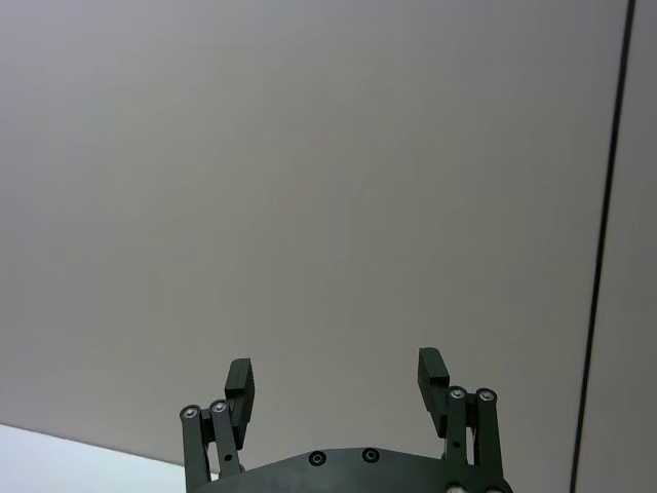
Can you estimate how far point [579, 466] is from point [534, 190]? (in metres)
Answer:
roughly 0.218 m
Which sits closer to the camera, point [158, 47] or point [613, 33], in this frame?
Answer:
point [613, 33]
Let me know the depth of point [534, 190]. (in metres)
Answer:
roughly 0.282 m
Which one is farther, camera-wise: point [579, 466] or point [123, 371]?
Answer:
point [123, 371]
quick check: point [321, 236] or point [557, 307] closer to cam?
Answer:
point [557, 307]
